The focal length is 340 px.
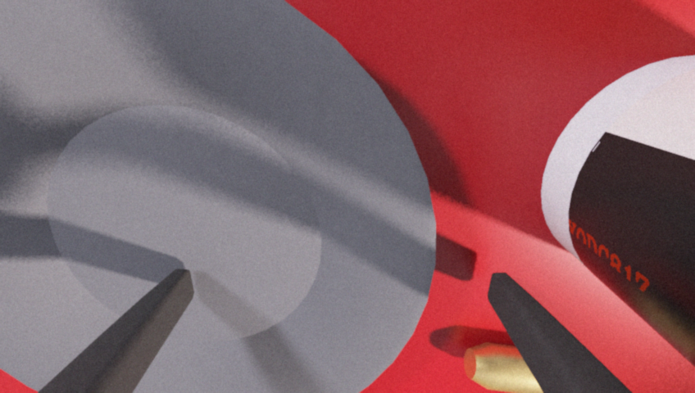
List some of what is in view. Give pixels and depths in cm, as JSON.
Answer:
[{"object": "plate", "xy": [206, 190], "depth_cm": 10.7}, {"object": "plug", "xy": [499, 368], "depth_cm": 12.3}]

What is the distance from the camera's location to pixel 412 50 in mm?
95

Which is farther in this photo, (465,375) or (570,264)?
(465,375)

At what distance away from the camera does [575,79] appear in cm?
9.8

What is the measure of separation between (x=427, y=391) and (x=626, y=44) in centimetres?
14.3

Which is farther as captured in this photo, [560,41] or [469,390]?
[469,390]

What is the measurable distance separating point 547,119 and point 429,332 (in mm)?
87

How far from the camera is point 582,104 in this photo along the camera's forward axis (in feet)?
0.330

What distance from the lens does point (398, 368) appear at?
142mm

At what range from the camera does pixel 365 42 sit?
9.4 cm

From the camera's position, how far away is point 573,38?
9.4 centimetres

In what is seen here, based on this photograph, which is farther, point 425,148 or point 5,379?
point 5,379

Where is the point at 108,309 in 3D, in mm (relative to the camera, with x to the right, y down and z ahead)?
(-87, 41, 125)

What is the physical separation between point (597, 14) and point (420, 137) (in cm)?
5.5

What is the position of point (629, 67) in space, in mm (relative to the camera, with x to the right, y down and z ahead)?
(79, -36, 97)

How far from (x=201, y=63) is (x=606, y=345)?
175mm

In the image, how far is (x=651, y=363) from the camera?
5.56 inches

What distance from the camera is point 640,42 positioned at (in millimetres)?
94
